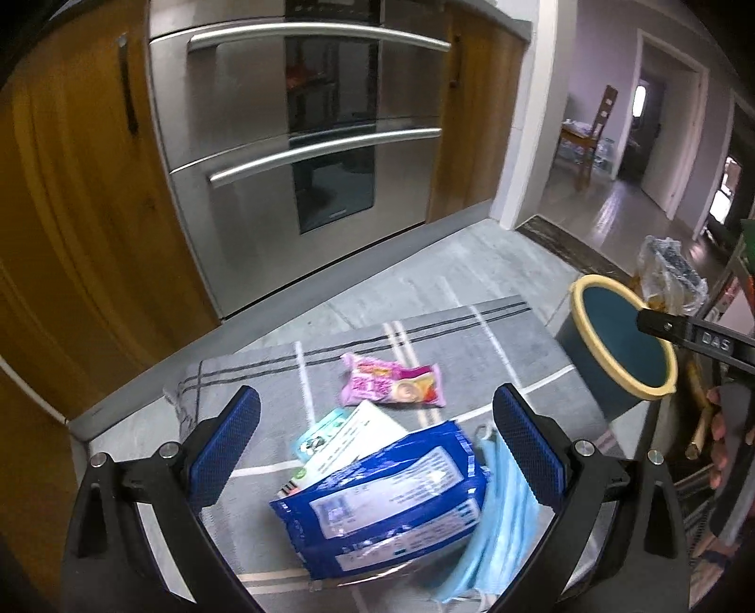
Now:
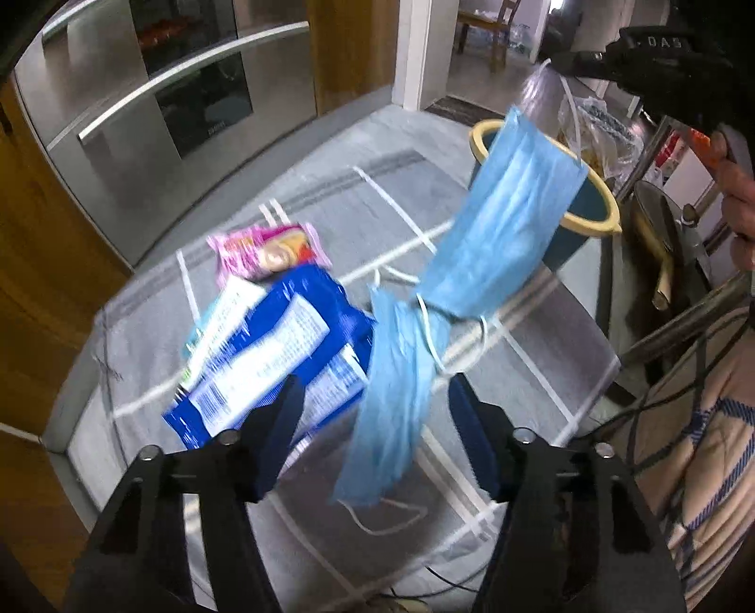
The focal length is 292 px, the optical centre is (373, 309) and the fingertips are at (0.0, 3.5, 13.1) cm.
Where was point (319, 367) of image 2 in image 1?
[447, 507]
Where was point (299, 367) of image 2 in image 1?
[428, 501]
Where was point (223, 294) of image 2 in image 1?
[353, 414]
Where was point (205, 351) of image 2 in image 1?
[325, 458]
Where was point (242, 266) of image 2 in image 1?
[371, 390]
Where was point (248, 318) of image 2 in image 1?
[386, 450]
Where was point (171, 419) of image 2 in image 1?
[277, 508]
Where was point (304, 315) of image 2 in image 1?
[441, 462]
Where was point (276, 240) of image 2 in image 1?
[411, 379]
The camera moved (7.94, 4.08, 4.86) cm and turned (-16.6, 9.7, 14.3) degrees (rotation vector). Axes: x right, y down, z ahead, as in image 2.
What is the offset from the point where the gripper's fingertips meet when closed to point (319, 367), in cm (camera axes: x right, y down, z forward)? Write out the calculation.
In image 1: (447, 507)
Lens distortion: too large to triangulate
Depth ≈ 16.5 cm
Right of the camera ≈ -3.2 cm
Down from the camera ≈ 3.4 cm
Offset = (right, down, depth) − fingertips = (-3.2, 3.4, 16.5) − (0.0, 3.5, 13.1) = (-3.2, -0.1, 3.4) cm
Between the fingers? no
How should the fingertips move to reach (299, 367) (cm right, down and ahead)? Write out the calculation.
In image 1: (428, 501)
Lens distortion: too large to triangulate
Depth ≈ 16.8 cm
Right of the camera ≈ -4.4 cm
Down from the camera ≈ 3.5 cm
Offset = (right, down, depth) − fingertips = (-4.4, 3.5, 16.8) − (0.0, 3.5, 13.1) = (-4.4, 0.0, 3.7) cm
Between the fingers? no
